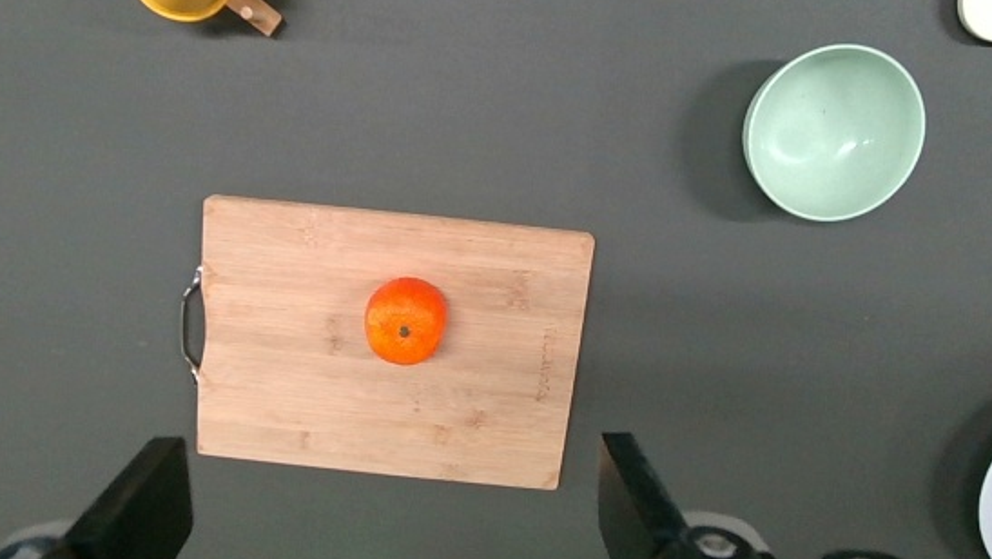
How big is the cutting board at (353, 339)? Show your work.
Physical span ≈ 32.8 cm
Opposite edges: (206, 324), (576, 362)
Span in pixels = sqrt((576 - 206)^2 + (362 - 324)^2) = 372 px
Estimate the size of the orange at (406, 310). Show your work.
Physical span ≈ 6.9 cm
Opposite edges: (406, 278), (406, 363)
Span in pixels = 363 - 278 = 85 px
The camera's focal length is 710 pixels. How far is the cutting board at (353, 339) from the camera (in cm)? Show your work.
Distance from the camera = focal length * physical span / span in pixels = 710 * 32.8 / 372 = 62.6 cm
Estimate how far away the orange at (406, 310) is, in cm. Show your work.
Distance from the camera = focal length * physical span / span in pixels = 710 * 6.9 / 85 = 57.6 cm
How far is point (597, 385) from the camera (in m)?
0.636
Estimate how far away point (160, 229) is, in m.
0.615
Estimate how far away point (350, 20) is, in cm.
58.2
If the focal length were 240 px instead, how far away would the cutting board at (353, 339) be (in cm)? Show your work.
Distance from the camera = focal length * physical span / span in pixels = 240 * 32.8 / 372 = 21.2 cm
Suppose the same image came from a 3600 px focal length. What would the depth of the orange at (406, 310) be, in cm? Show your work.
Distance from the camera = focal length * physical span / span in pixels = 3600 * 6.9 / 85 = 292.2 cm
